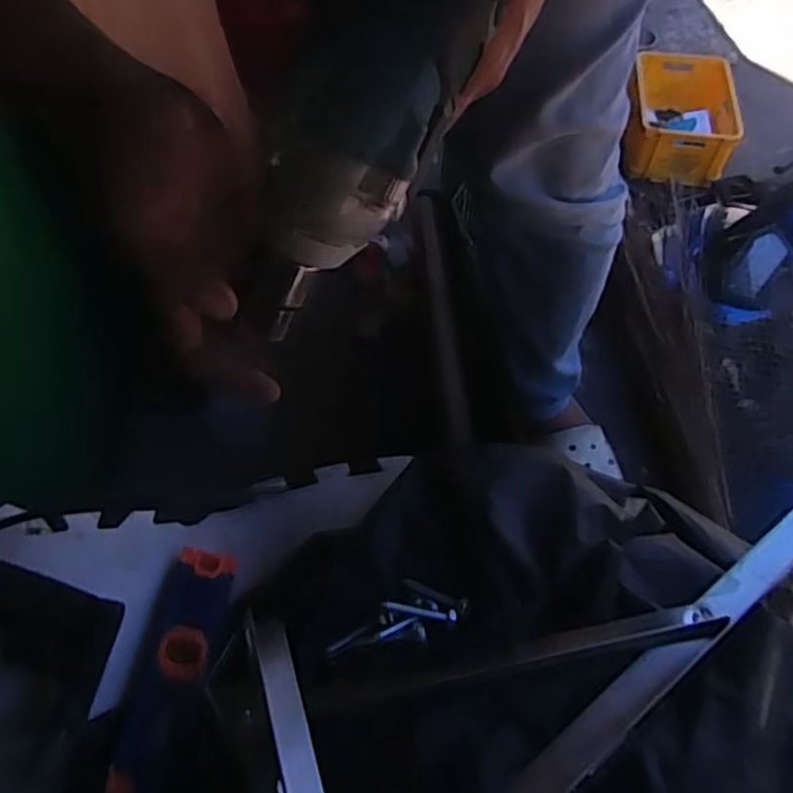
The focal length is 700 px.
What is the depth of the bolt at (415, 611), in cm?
49.6
